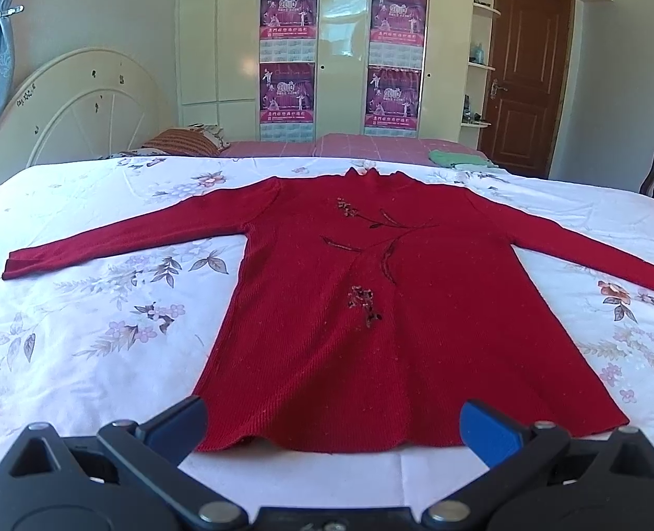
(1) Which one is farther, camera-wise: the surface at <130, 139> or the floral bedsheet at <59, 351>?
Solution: The surface at <130, 139>
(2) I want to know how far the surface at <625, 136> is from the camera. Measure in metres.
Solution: Around 2.19 m
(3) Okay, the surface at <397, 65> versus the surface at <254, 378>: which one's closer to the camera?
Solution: The surface at <254, 378>
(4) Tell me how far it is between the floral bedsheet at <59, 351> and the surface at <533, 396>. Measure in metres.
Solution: Around 0.42 m
